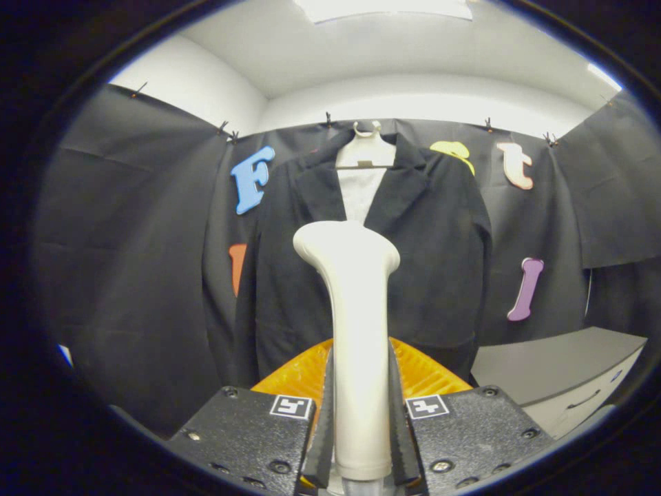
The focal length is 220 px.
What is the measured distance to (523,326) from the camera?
21.14 inches

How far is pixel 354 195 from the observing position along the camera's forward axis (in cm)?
33.8

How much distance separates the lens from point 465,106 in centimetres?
84.7

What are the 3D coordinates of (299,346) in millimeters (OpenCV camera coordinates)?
(-51, 167, 301)

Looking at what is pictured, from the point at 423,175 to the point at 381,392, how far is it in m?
0.338

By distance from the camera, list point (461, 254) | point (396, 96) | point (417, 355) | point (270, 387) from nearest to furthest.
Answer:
1. point (270, 387)
2. point (417, 355)
3. point (461, 254)
4. point (396, 96)

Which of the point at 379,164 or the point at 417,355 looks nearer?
the point at 417,355

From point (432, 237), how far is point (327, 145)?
0.278 metres

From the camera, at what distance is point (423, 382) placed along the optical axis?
7.6 centimetres

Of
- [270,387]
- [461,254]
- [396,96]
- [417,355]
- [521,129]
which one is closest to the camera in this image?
[270,387]

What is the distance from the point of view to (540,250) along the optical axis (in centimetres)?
55.3

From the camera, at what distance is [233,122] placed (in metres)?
1.309

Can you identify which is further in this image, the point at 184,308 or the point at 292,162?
the point at 184,308

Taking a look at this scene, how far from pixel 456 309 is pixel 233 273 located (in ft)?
2.743

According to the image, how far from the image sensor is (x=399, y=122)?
0.812 meters

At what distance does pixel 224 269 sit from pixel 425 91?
1.621 metres

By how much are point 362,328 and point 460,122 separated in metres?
1.105

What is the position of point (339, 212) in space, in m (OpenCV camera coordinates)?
(0.012, -0.061, 0.329)

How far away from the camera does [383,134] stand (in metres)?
0.377

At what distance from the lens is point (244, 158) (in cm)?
94.9

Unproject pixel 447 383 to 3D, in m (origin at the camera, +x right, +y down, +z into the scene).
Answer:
(0.049, 0.070, 0.070)

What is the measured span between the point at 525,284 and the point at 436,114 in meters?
1.101

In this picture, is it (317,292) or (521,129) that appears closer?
(317,292)
